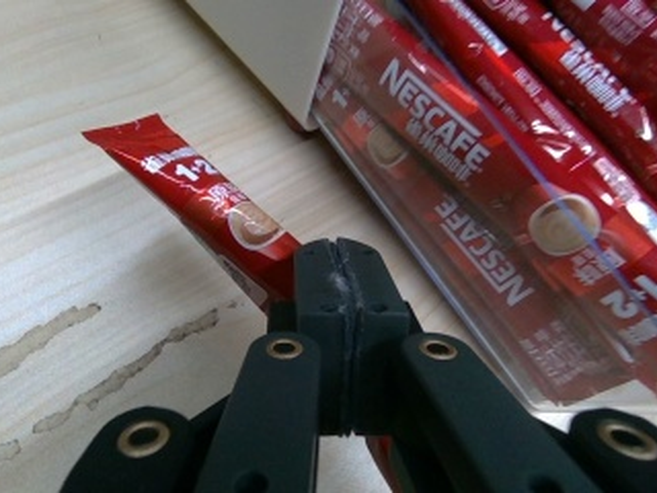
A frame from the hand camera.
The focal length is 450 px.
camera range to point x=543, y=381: 147 mm
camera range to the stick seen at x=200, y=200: 104 mm
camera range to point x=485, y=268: 142 mm
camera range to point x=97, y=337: 132 mm
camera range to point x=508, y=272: 140 mm
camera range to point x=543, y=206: 115 mm
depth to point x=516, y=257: 136 mm
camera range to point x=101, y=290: 138 mm
